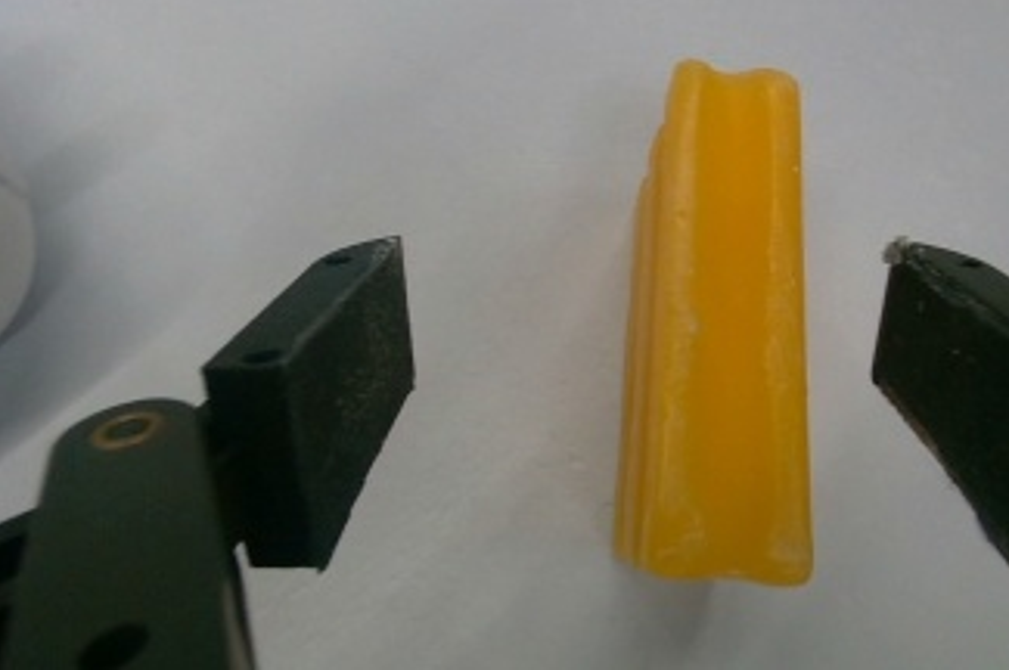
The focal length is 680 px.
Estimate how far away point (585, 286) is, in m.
0.20
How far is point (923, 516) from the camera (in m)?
0.19
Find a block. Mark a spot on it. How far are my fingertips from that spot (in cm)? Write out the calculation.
Where the fingertips would meet: pixel (632, 268), depth ≈ 10.8 cm
Block: pixel (721, 345), depth ≈ 12.8 cm
Ahead = object depth − fingertip depth = 12.8 − 10.8 = 2.0 cm
Right of the fingertips ≈ 1.8 cm
Down from the fingertips ≈ 1.4 cm
Straight-line distance = √(ahead² + right² + down²) = √(2.0² + 1.8² + 1.4²) = 3.0 cm
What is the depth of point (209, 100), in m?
0.22
